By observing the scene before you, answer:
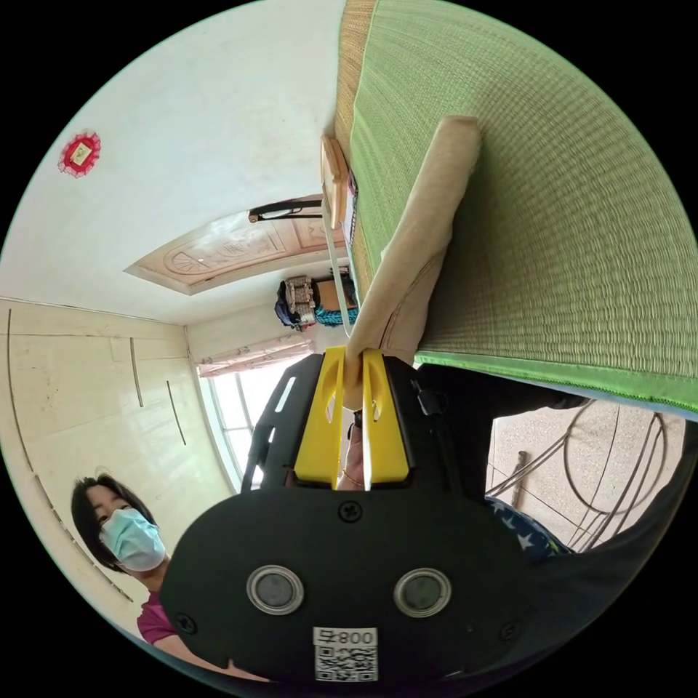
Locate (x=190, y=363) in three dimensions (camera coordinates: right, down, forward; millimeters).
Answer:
(-3182, 146, 3277)

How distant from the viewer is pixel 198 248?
1416 mm

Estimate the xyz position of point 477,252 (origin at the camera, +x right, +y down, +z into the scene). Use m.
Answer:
(0.161, -0.133, 0.216)

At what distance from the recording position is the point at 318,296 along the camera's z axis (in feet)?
8.74

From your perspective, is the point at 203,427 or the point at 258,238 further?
the point at 203,427

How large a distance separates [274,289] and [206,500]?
13.310ft

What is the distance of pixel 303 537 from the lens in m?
0.04

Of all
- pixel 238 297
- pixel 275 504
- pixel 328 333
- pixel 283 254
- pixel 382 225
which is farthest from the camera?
pixel 328 333

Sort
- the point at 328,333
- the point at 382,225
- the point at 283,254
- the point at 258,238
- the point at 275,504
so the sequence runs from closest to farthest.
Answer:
1. the point at 275,504
2. the point at 382,225
3. the point at 258,238
4. the point at 283,254
5. the point at 328,333

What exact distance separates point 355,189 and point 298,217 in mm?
892

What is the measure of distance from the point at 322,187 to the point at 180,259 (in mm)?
1562

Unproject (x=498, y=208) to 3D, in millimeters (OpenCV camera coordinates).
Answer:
(163, -164, 157)

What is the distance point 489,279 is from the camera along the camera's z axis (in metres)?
0.21

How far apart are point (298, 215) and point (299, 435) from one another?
1.69 m

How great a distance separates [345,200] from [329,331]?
2693mm

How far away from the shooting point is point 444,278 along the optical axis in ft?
1.00

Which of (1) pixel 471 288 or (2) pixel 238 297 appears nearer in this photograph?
(1) pixel 471 288

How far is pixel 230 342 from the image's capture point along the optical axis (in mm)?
3294

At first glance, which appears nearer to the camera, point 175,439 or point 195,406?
point 175,439

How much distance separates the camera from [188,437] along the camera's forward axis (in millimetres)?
2832

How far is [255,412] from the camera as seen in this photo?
3.54m

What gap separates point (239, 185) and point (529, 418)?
6.495 feet

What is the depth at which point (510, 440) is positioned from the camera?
2.782 ft
